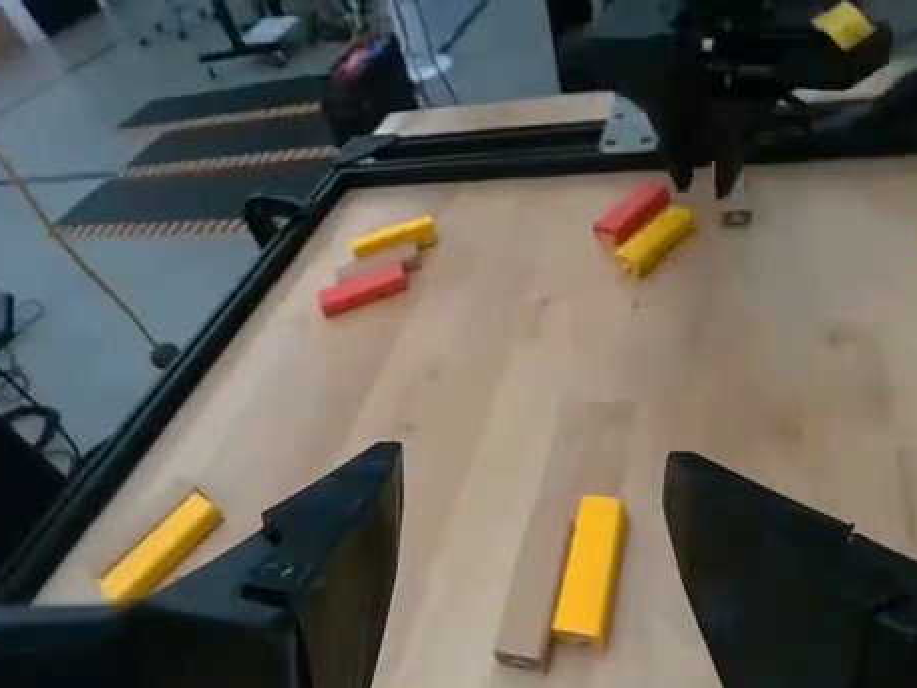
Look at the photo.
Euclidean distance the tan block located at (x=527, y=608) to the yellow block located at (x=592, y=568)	37 mm
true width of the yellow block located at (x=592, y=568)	26 mm
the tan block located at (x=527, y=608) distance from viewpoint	314 mm
